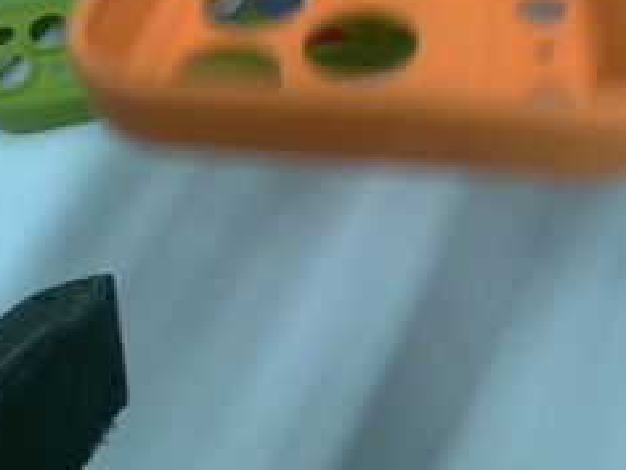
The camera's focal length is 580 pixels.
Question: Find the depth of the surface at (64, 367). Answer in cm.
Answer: 7 cm

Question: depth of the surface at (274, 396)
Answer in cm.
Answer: 16 cm

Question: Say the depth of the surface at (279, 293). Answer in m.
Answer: 0.17 m

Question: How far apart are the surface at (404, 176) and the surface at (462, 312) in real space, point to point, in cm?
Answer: 5 cm

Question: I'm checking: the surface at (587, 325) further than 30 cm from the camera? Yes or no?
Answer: no

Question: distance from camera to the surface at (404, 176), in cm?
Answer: 18 cm

